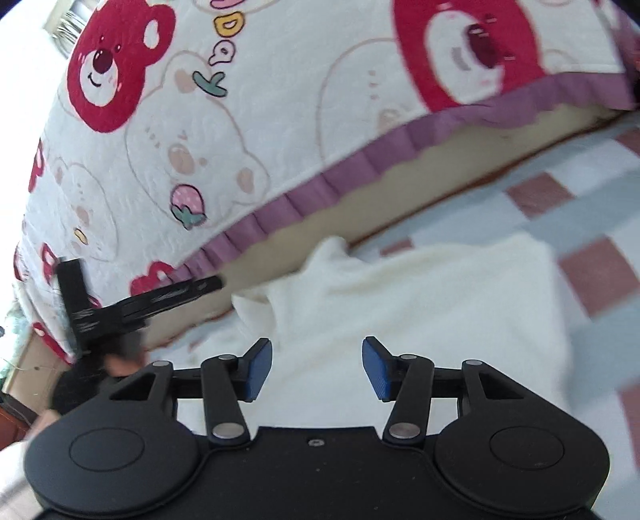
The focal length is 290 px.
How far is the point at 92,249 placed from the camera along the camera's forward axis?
490 mm

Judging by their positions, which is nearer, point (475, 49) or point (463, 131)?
point (475, 49)

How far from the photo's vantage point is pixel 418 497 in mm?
39

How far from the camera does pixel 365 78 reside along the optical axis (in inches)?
10.36

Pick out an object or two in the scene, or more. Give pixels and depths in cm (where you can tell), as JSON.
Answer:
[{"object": "cream fleece garment", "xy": [420, 303], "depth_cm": 26.3}, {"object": "quilt", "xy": [240, 120], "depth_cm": 31.3}, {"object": "checked bed sheet", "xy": [568, 208]}]

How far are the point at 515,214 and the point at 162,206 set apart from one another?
1.569 feet

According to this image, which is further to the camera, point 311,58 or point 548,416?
point 311,58

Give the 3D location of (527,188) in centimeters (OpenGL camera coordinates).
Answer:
(25.0, 10.9, -27.5)

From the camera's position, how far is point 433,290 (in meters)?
0.260

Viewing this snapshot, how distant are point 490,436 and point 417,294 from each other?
0.228m

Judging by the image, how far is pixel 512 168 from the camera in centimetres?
30.6

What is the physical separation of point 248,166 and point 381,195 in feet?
0.577

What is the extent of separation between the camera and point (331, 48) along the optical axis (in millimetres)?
244

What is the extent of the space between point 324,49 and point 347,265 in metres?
0.251

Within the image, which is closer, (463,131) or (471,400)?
(471,400)

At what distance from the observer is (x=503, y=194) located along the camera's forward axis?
297 mm

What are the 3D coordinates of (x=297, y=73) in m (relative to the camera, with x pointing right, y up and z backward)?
(-0.018, 0.225, -0.267)

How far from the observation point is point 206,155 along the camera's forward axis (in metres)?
0.348
